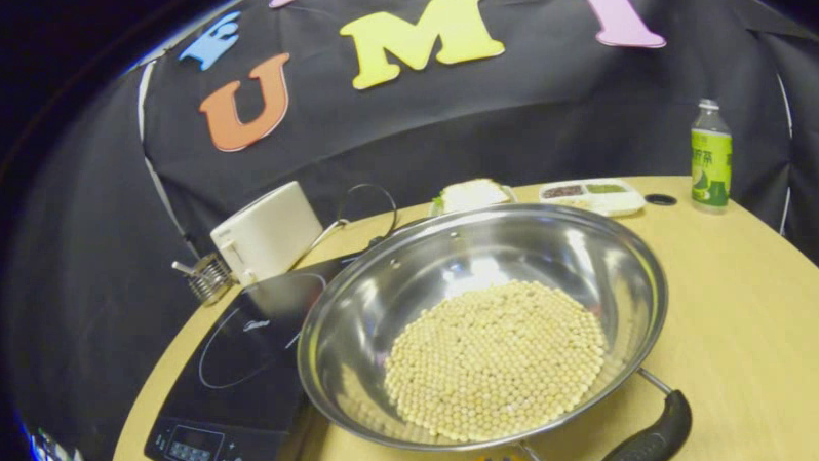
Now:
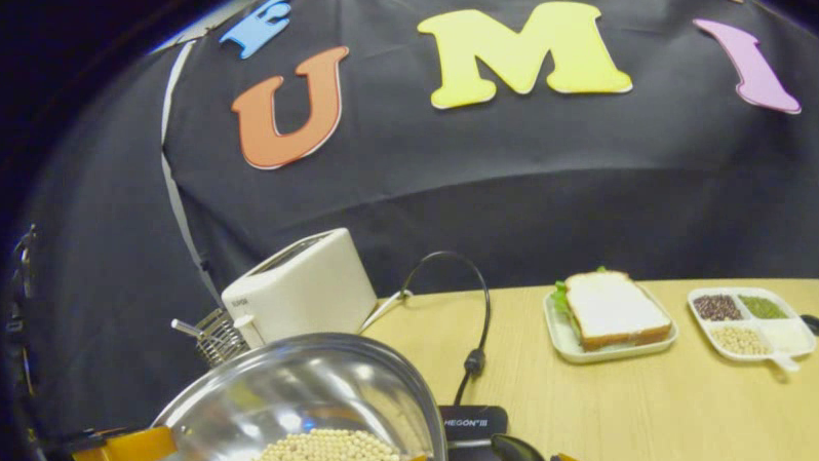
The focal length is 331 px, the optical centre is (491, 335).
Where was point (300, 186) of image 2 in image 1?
[261, 158]
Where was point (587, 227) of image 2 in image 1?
[478, 156]
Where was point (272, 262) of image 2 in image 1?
[241, 211]
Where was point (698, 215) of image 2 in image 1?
[572, 135]
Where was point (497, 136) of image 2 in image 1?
[404, 100]
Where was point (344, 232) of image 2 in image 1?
[294, 183]
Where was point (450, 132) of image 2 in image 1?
[369, 103]
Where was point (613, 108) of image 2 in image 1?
[490, 67]
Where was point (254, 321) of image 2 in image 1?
[233, 245]
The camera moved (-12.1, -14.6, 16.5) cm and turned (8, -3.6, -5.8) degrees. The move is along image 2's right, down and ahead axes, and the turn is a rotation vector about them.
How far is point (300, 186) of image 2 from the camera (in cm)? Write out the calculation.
Match in image 1: (261, 158)
Lens distortion: too large to triangulate
Estimated depth ≈ 52.2 cm
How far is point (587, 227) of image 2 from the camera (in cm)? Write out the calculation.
Match in image 1: (478, 156)
Lens distortion: too large to triangulate
Estimated depth ≈ 56.2 cm
